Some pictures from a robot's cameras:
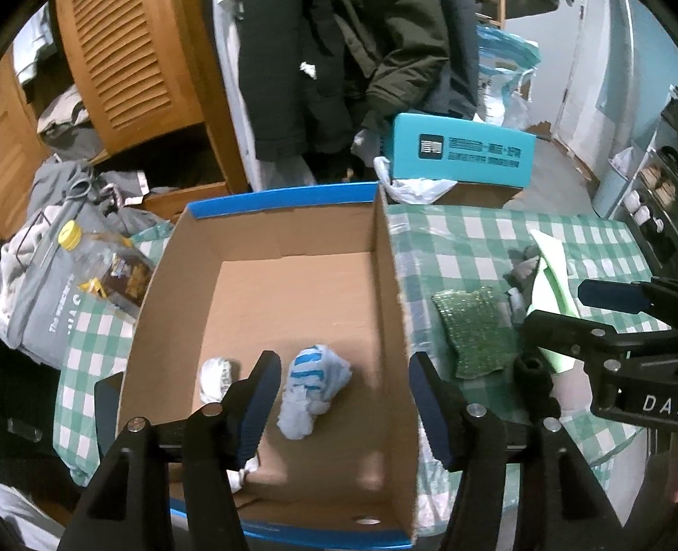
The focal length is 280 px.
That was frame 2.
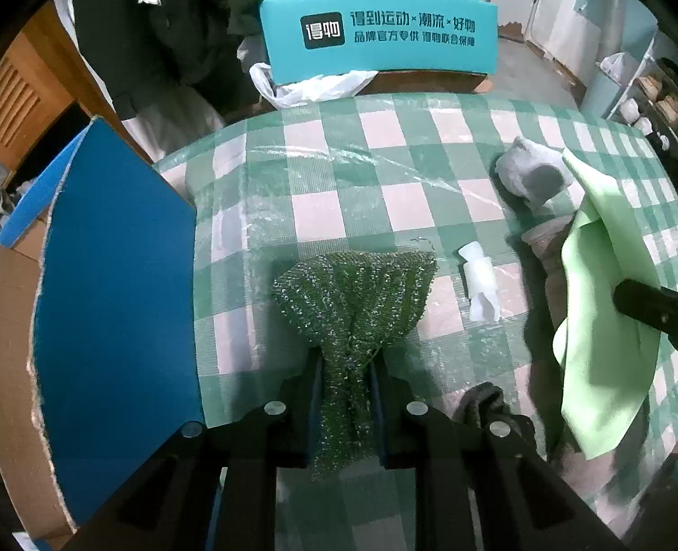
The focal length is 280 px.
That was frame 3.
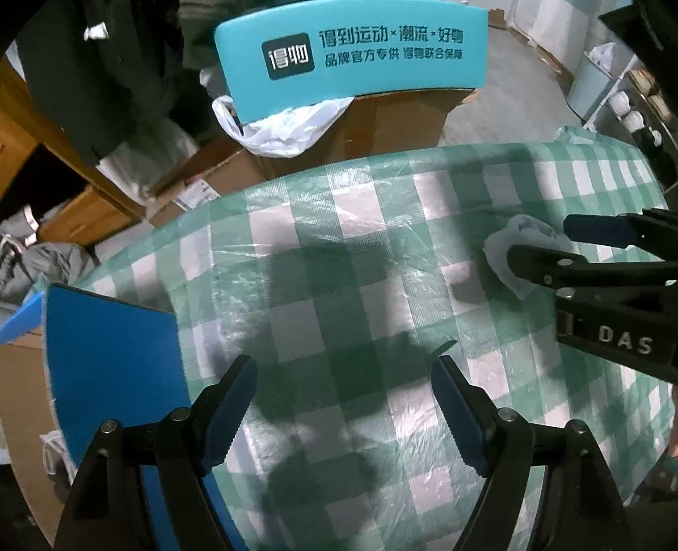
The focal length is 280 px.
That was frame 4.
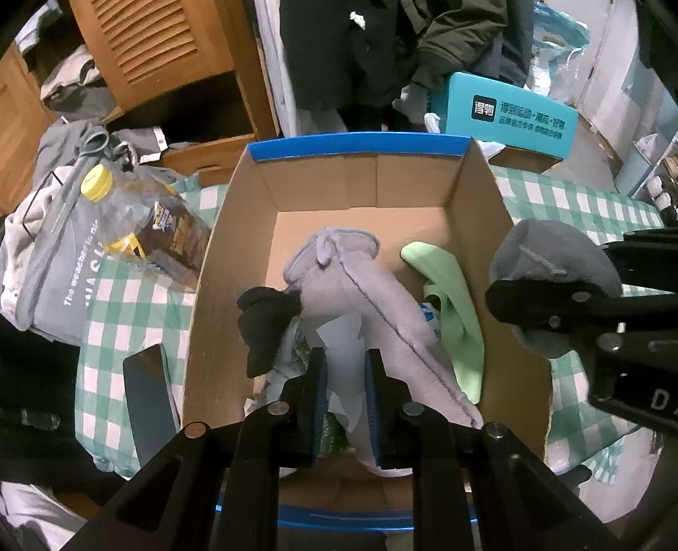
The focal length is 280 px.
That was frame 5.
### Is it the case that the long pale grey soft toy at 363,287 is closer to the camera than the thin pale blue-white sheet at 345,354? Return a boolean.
False

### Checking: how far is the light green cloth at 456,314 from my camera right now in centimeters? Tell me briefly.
It's 22.9 cm away.

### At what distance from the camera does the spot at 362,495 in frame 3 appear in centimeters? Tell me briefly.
The depth is 11.5 cm.

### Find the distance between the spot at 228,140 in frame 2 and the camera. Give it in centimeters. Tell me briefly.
The camera is 65.8 cm from the spot at 228,140 in frame 2.

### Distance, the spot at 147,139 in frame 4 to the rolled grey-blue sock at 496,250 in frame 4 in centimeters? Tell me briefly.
Around 65.8 cm.

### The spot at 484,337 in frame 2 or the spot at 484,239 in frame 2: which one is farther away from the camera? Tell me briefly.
the spot at 484,239 in frame 2

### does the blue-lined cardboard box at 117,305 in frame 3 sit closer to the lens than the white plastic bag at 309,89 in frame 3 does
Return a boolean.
True

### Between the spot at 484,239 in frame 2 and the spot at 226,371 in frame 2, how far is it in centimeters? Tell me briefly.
It's about 37.4 cm.

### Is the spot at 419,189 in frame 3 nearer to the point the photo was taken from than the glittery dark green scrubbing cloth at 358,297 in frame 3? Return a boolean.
False

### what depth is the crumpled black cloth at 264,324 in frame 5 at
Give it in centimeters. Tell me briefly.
Close to 21.3 cm.

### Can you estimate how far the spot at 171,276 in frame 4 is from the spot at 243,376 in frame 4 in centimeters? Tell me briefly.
Approximately 12.8 cm.

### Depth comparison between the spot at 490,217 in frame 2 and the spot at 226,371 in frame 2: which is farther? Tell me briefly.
The more distant is the spot at 490,217 in frame 2.

